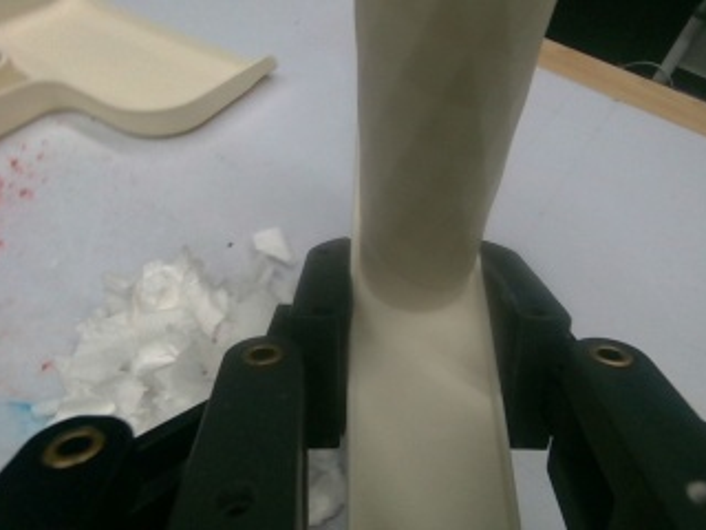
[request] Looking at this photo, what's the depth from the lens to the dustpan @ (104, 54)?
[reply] 0.310 meters.
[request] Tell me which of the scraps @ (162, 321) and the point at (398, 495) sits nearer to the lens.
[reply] The point at (398, 495).
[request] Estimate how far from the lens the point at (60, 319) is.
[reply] 0.190 meters.
